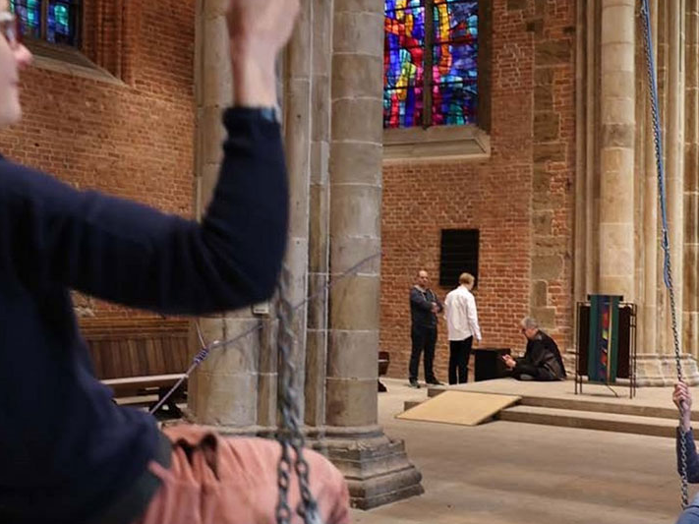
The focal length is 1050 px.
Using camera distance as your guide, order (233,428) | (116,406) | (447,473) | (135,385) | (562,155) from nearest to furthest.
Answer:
(116,406) < (233,428) < (447,473) < (135,385) < (562,155)

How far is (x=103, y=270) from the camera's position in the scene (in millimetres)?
914

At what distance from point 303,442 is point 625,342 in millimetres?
10156

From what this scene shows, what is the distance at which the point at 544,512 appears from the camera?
240 inches

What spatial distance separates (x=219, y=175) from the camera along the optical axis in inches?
38.1

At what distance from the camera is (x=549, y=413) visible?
10317mm

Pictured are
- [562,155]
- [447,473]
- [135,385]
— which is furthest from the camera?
[562,155]

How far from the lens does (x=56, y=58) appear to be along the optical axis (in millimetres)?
13494

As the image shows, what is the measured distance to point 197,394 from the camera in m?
5.80

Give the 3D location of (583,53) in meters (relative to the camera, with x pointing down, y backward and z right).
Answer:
(-2.60, -13.42, 2.91)

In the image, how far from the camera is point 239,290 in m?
0.95

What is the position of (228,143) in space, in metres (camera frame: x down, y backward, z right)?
(-0.11, -0.98, -0.11)

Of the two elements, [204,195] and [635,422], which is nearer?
[204,195]

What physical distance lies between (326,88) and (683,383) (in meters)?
2.86

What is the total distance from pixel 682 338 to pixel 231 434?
32.6ft

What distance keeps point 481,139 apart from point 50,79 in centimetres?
594

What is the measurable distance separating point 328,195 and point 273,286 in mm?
5210

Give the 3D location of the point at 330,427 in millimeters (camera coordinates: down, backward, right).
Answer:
(982, -6227, -112)

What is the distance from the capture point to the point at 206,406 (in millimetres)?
5750

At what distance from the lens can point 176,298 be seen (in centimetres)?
93

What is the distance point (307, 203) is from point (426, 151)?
31.4ft

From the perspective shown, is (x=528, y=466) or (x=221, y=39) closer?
(x=221, y=39)

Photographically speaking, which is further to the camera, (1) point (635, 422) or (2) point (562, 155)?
(2) point (562, 155)
